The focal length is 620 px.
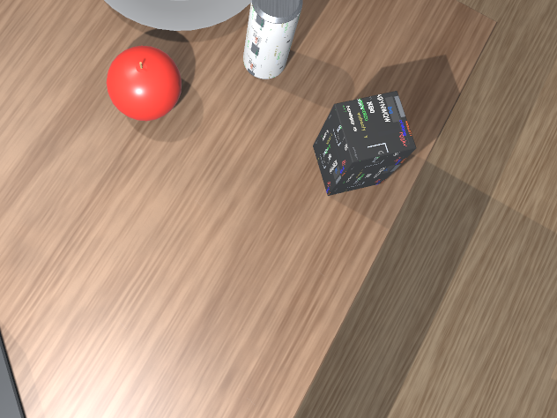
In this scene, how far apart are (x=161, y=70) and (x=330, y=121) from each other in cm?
19.0

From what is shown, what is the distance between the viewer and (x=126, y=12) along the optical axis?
0.736m

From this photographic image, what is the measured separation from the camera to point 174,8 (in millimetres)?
756

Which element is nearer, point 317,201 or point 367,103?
point 367,103

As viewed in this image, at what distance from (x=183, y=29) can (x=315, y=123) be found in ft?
0.636

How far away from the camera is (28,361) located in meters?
0.641

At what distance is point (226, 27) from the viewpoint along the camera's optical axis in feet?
2.519

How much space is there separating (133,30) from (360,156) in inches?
13.29

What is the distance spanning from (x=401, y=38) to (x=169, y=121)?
12.37 inches

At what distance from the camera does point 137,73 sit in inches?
25.81

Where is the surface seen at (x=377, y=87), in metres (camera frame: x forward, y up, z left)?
(0.773, 0.150, -0.123)

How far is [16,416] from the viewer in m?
0.617

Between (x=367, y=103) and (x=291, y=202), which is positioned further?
(x=291, y=202)

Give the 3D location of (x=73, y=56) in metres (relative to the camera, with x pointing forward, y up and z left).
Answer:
(0.733, 0.183, 0.246)

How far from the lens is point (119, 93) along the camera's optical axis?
662 millimetres

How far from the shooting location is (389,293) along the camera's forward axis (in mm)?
1602
